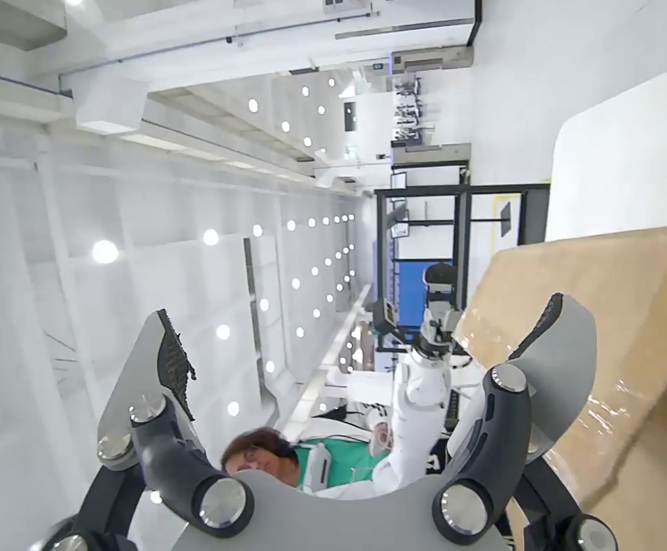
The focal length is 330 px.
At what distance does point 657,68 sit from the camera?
106.1 cm

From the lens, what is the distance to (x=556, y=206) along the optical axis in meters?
0.536

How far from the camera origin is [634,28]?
1.164m

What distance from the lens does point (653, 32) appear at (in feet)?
3.451

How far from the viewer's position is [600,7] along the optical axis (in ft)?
4.550

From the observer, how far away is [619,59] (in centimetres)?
129.0

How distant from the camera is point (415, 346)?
2.002ft
